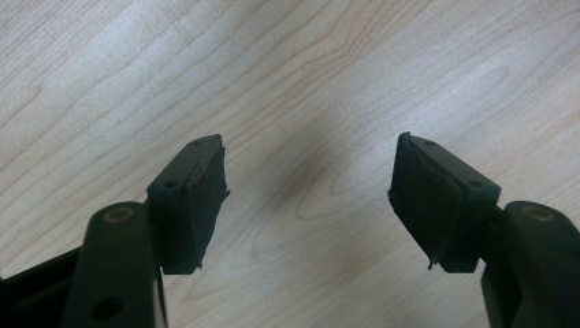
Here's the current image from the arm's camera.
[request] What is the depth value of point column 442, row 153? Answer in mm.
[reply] 90 mm.
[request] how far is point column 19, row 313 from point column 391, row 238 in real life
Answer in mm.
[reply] 147 mm.
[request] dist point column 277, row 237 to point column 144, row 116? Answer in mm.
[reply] 90 mm.
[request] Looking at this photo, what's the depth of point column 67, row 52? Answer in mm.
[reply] 140 mm.
